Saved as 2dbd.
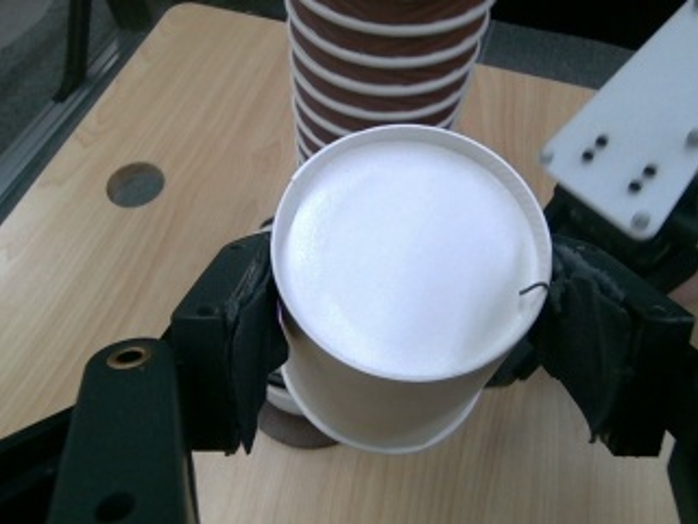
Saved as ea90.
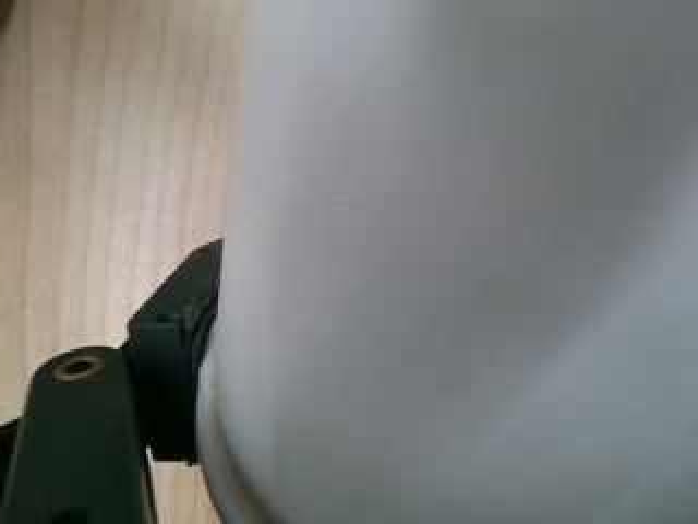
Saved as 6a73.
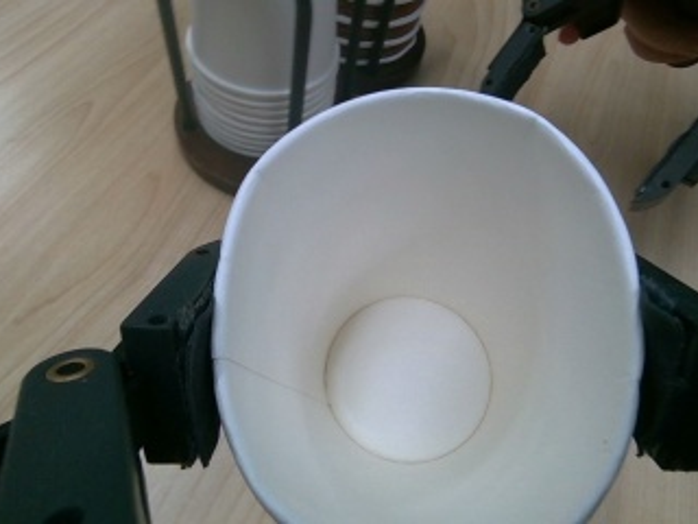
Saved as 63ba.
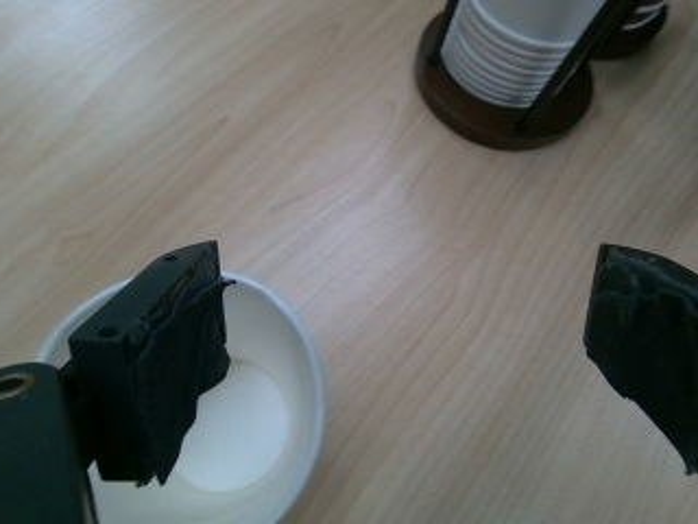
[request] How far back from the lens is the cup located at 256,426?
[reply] 20.2 cm.
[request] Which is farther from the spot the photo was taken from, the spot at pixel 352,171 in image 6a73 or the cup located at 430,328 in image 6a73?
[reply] The cup located at 430,328 in image 6a73.
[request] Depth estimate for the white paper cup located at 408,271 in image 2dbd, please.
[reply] 9.2 cm.
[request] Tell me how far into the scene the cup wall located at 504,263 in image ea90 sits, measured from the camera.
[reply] 6.5 cm.
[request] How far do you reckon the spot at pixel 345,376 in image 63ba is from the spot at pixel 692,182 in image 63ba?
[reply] 23.4 cm.
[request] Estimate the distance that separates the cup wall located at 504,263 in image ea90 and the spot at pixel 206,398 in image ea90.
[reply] 4.8 cm.
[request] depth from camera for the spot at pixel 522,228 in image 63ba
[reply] 25.1 cm.
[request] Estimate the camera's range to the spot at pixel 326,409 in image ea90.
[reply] 6.4 cm.
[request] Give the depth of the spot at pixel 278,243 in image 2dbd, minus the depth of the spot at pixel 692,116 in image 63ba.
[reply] -20.1 cm.
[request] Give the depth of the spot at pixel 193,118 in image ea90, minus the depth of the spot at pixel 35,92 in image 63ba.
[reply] -11.4 cm.
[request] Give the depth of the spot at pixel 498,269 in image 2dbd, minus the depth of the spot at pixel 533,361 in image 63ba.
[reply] -13.2 cm.
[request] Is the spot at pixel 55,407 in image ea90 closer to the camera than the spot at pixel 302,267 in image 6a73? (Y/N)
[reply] Y.
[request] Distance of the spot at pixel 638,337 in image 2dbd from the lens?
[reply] 6.9 cm.
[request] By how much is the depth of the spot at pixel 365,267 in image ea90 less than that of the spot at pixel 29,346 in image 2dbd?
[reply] 27.8 cm.
